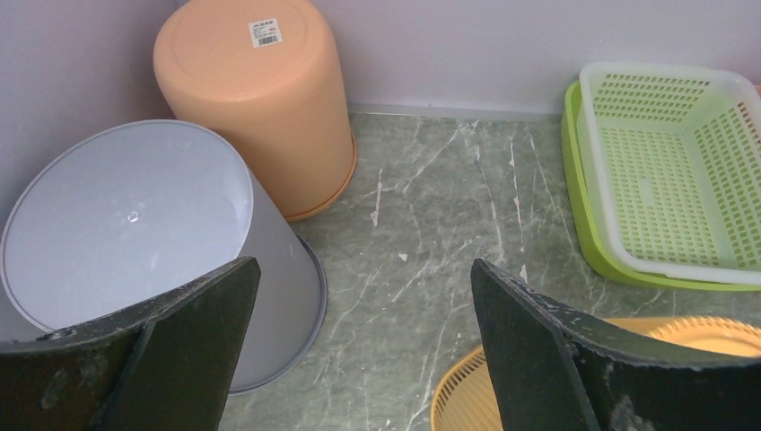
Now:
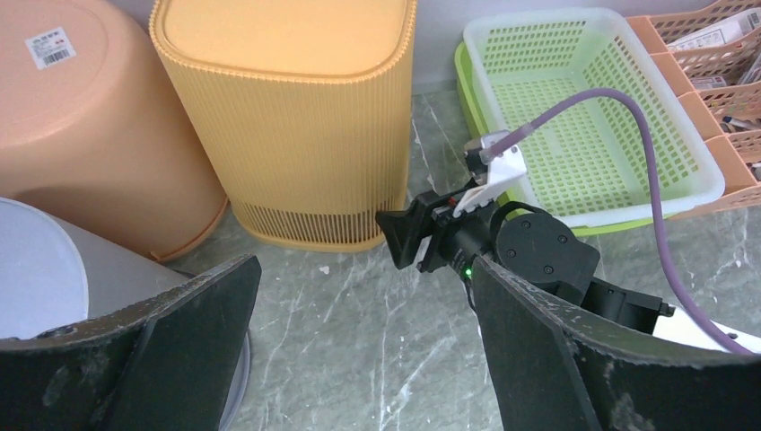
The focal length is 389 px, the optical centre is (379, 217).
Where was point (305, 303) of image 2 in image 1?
[380, 281]
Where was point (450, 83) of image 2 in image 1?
[555, 118]
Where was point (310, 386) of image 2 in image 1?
[368, 352]
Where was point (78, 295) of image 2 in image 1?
[244, 210]
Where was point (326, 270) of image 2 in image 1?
[404, 257]
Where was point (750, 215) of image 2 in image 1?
out of view
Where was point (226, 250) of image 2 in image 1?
[323, 219]
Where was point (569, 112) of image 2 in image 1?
[670, 167]
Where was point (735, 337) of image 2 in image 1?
out of view
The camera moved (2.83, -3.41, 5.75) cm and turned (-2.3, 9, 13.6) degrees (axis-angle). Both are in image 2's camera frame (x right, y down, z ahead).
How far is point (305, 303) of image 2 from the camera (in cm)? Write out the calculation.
In image 1: (380, 281)
Lens distortion: small
Without the rotation = (380, 281) rotated by (2.3, -9, -13.6) degrees = (332, 271)
Shift in y = 271 - 303 = -32 px
Pixels from centre = 271 - 217 = 54 px
Depth = (focal length * move down - pixels from centre * move ahead) / shift = (389 * (-3.41) - 54 * 5.75) / (-32) = (-1326.49 - 310.5) / (-32) = -1636.99 / (-32) = 51.2 cm
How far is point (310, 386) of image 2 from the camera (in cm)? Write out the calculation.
In image 1: (368, 352)
Lens distortion: small
Without the rotation = (368, 352) rotated by (2.3, -9, -13.6) degrees = (338, 342)
Shift in y = 342 - 386 = -44 px
Pixels from centre = 342 - 217 = 125 px
Depth = (focal length * move down - pixels from centre * move ahead) / shift = (389 * (-3.41) - 125 * 5.75) / (-44) = (-1326.49 - 718.75) / (-44) = -2045.24 / (-44) = 46.5 cm
